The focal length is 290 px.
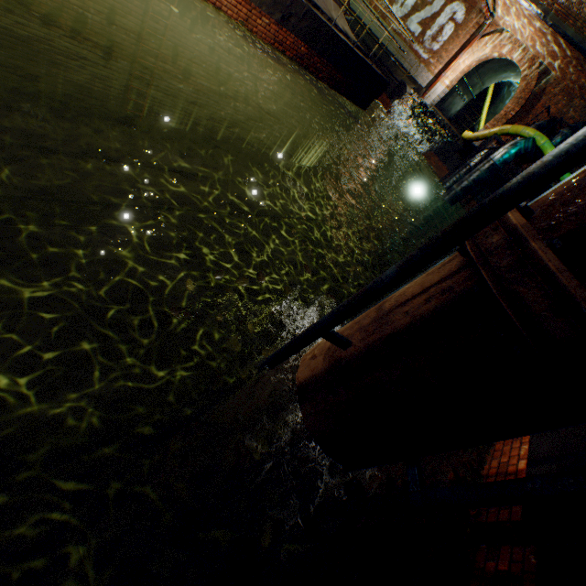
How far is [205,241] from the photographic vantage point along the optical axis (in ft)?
27.0

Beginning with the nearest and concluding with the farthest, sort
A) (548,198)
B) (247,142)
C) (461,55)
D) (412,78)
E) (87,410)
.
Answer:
(548,198) → (87,410) → (247,142) → (461,55) → (412,78)

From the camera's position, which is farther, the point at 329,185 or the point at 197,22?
the point at 329,185

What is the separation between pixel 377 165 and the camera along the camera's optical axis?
55.7 ft

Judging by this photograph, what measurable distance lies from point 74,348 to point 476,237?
20.2 ft

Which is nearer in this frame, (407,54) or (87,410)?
(87,410)

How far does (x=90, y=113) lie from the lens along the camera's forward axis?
23.1 feet

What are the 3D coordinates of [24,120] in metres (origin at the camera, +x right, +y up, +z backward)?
(-5.66, 3.63, -6.17)

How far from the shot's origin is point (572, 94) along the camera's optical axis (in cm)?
1293

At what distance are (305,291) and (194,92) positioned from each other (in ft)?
21.6

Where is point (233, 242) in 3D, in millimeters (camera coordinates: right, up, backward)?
(-1844, 1587, -9148)

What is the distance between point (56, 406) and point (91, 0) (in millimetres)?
7407

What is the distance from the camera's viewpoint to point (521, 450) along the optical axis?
3.20m

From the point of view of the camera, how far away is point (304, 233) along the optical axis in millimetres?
11805

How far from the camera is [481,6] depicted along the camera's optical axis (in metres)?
14.5

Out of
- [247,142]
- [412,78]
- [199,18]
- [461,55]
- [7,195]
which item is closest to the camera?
[7,195]

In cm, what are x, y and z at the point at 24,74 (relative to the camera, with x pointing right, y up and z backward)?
(-553, 449, -603)

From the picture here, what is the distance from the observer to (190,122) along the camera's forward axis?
28.6 feet

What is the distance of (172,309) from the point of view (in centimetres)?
200

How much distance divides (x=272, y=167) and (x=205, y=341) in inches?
315

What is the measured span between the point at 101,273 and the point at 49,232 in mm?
1203

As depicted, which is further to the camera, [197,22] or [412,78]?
[412,78]

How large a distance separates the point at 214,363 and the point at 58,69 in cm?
710
